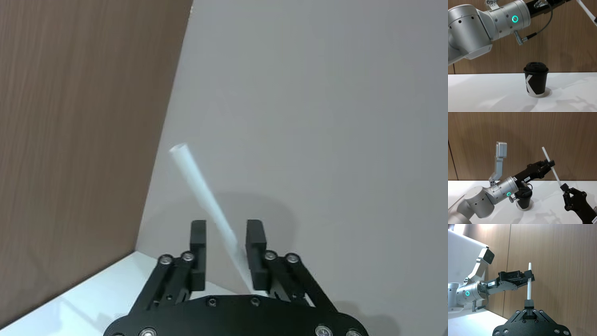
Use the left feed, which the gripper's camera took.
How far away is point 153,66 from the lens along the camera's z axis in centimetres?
63.8

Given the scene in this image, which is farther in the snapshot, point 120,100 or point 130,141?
point 130,141

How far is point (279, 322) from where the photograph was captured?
0.11 metres

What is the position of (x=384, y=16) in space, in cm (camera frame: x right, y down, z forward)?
(30.3, -28.6, 59.6)

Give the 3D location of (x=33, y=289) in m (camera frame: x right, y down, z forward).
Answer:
(-0.314, 0.200, 0.506)

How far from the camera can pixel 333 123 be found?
0.65 meters

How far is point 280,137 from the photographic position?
26.78 inches

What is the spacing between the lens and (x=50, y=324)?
49.1 centimetres

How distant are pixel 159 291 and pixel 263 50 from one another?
0.62m

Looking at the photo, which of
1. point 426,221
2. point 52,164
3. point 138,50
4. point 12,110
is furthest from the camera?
point 426,221

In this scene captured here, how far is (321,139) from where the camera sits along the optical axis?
25.84 inches

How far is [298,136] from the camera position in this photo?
26.35 inches

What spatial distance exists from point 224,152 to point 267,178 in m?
0.11

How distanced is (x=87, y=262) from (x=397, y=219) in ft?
2.07

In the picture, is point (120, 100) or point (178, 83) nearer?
point (120, 100)

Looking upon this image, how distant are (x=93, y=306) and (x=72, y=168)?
0.854 ft

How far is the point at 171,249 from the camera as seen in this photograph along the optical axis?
0.79m

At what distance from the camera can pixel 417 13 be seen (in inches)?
22.87

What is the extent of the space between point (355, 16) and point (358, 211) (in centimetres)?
38.4

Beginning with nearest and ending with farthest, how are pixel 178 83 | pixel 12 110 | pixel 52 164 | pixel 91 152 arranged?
1. pixel 12 110
2. pixel 52 164
3. pixel 91 152
4. pixel 178 83

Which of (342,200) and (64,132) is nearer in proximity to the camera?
(64,132)

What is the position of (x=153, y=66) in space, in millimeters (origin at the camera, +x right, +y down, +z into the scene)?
(-143, -209, 638)

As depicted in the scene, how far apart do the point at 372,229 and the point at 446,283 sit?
0.540 feet
